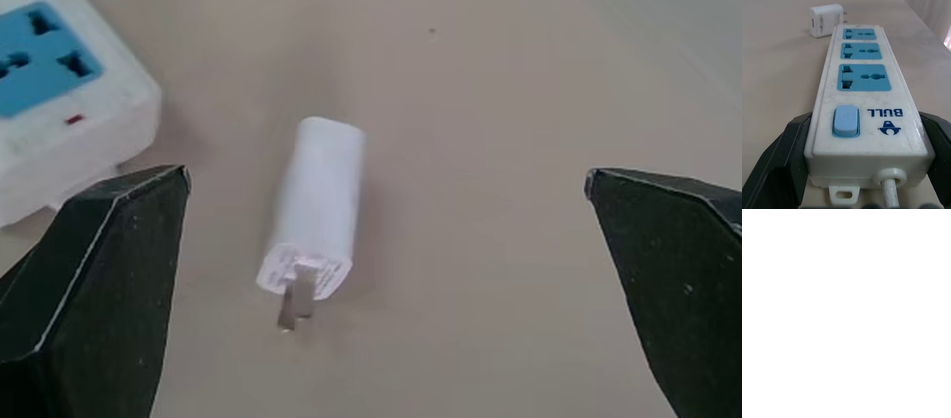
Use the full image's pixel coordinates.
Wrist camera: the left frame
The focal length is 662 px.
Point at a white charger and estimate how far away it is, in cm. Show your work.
Pixel: (313, 200)
Endpoints: (275, 214), (355, 236)
Apparent size = sqrt((355 - 275)^2 + (236 - 214)^2) = 83 px
Real size ≈ 2.5 cm
Distance from the camera = focal length * real size / apparent size = 662 * 2.5 / 83 = 19.9 cm
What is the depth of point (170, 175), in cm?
9.9
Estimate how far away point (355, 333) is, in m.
0.21
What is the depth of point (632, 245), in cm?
9.0
